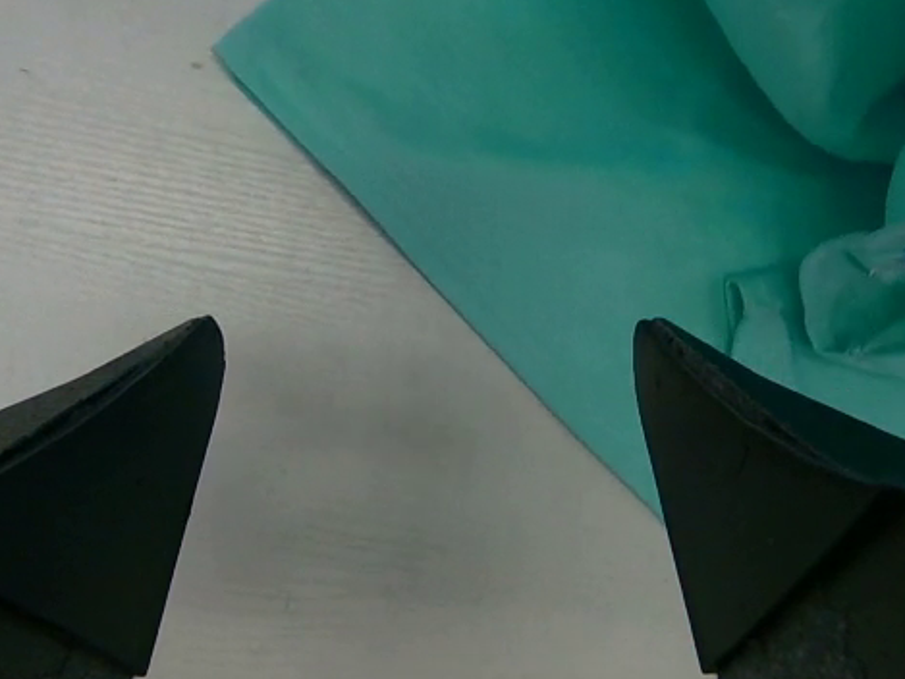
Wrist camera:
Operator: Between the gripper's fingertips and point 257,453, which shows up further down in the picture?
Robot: point 257,453
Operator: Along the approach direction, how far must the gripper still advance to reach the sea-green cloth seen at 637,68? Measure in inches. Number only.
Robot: 6.2
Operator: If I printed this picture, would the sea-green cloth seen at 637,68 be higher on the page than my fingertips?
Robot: yes
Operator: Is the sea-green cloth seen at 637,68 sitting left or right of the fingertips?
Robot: right
